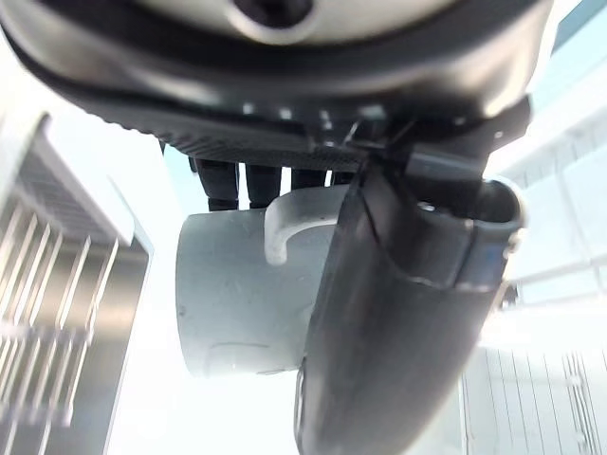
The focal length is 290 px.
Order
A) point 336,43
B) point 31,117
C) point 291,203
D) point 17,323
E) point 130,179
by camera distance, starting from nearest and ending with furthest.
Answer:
1. point 336,43
2. point 291,203
3. point 31,117
4. point 17,323
5. point 130,179

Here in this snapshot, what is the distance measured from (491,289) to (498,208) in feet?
0.05

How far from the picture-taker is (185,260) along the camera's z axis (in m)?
0.10

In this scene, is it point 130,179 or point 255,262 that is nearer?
point 255,262

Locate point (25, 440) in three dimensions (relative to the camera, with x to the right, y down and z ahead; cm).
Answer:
(-33.6, 23.3, 32.2)

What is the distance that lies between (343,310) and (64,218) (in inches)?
15.45

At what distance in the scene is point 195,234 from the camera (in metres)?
0.11

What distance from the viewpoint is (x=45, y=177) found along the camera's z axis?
255 millimetres

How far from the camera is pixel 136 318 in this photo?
0.50 metres

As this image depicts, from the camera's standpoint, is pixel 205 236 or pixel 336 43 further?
pixel 205 236

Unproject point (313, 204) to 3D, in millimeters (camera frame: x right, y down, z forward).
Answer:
(-1, -12, 98)

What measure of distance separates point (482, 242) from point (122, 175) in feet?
1.49

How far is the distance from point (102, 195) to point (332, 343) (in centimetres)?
37.9

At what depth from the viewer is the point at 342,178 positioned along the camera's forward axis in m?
0.11

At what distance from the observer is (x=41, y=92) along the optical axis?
8.61 inches

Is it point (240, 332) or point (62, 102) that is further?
point (62, 102)

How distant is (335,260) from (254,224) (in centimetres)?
5.4

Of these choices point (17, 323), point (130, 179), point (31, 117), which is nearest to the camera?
point (31, 117)

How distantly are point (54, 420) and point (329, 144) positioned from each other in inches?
19.25

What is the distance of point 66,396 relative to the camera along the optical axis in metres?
0.36

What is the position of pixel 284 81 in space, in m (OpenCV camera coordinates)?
(-0.005, -0.025, 0.046)

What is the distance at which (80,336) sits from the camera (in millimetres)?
384

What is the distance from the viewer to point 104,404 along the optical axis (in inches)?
17.51
